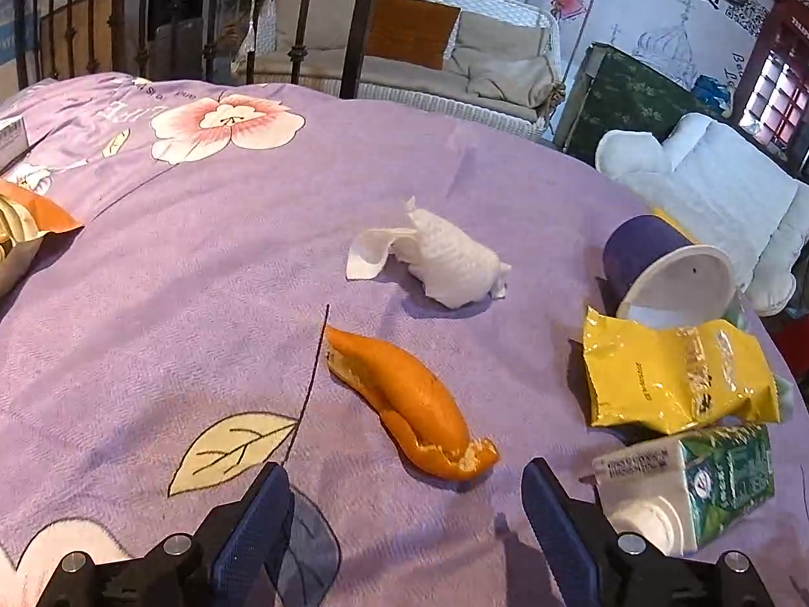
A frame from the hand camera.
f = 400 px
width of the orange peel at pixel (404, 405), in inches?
Maybe 1.1 inches.
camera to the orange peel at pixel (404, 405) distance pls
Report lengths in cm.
About 14.7 centimetres.
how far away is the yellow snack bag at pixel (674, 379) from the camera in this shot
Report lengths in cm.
It's 18.7 centimetres away.
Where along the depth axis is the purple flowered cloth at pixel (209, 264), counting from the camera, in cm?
Estimated at 18.8 centimetres.
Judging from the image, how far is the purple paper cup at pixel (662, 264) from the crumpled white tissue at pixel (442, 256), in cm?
They're about 12.2 centimetres apart.
